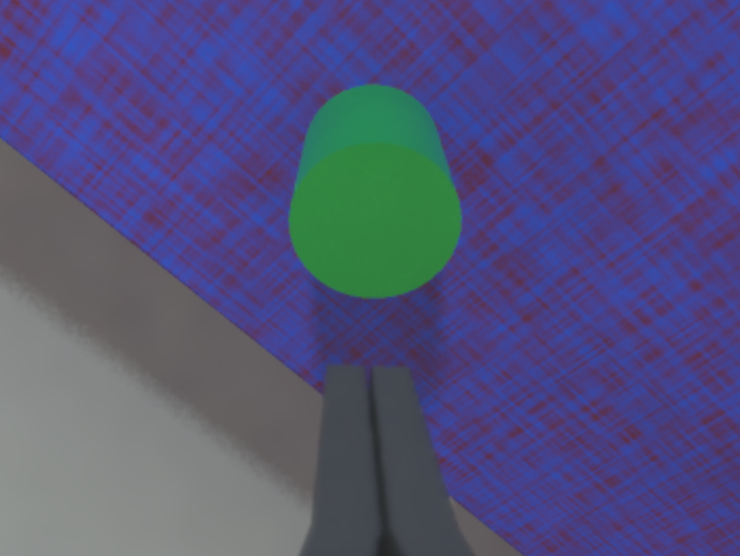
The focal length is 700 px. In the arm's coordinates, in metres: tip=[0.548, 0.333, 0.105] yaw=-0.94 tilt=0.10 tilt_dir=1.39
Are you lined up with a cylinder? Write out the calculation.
Cylinder: pixel (373, 195)
Where the gripper would land: (363, 204)
Error right in the picture ≈ 0.002 m
Error up in the picture ≈ 0.001 m
Picture right, in the arm's axes = (cos(yaw), sin(yaw)) = (cos(-0.94), sin(-0.94)) = (0.590, -0.808)
Picture up, in the arm's axes = (-sin(yaw), cos(yaw)) = (0.808, 0.590)
Move = error right · picture right + error up · picture up = 0.002 · (0.590, -0.808) + 0.001 · (0.808, 0.590) = (0.002, -0.001) m
New position = tip + move = (0.548, 0.333) + (0.002, -0.001) = (0.550, 0.332) m
Distance to move = √(0.002² + (-0.001)²) = 0.002 m
Lined up (within 0.02 m)? 0.002 < 0.02, so yes
